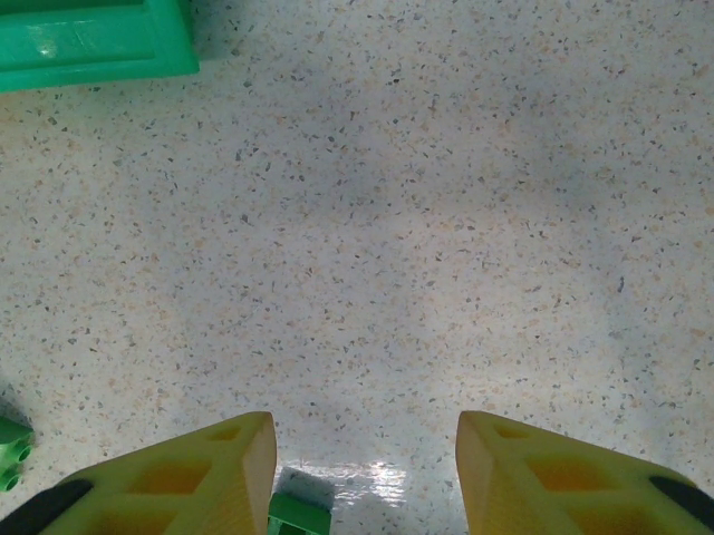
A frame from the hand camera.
Give the 3D distance separating the green lego located at (x=299, y=516) and the spot at (x=224, y=482).
6.7 in.
Report the depth value at the green lego located at (x=299, y=516).
8.2 in.
How far does the spot at (x=305, y=109) lie from the point of view of this shot?
8.6 in.
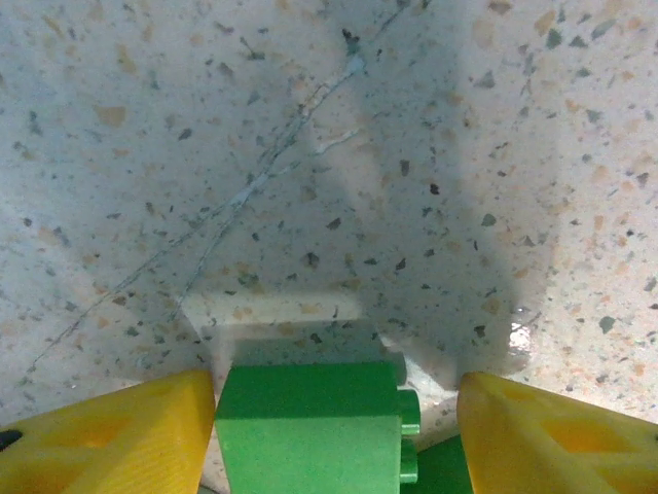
Give the 3D distance separating the spot at (x=401, y=92) and the green lego located at (x=308, y=427).
2.6 in.
Report the depth value at the green lego located at (x=308, y=427).
3.1 in.
How far does the spot at (x=312, y=231) lie from the point of view of this shot?
3.1 in.
